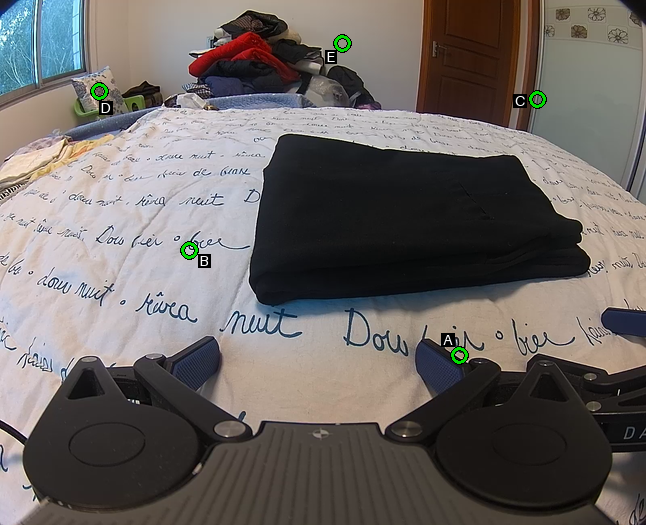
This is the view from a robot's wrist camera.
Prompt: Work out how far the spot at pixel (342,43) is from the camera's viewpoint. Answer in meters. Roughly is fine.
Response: Approximately 1.9 m

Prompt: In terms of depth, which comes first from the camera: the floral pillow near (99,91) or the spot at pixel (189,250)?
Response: The spot at pixel (189,250)

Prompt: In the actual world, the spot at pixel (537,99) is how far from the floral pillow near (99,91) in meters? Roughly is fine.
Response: Approximately 2.8 m

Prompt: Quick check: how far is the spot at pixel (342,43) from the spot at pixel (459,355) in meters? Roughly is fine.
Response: Approximately 2.6 m

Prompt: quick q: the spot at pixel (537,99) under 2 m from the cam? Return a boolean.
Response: True

